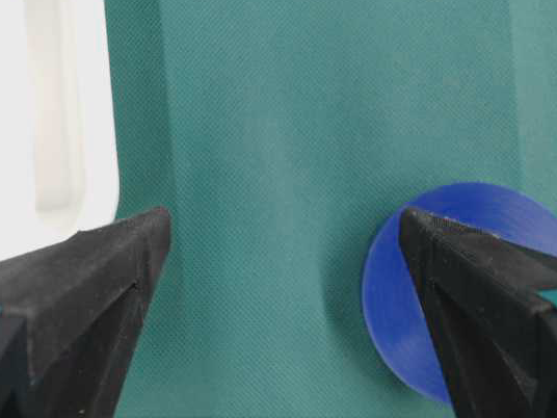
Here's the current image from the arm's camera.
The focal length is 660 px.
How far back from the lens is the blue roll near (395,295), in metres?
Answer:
about 0.213 metres
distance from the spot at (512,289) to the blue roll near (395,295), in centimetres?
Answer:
about 11.2 centimetres
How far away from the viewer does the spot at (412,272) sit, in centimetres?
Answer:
about 15.8 centimetres
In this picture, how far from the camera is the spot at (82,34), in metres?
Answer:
about 0.198 metres
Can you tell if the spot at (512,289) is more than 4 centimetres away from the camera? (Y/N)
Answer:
Y
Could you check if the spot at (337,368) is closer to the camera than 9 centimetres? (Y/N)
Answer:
N
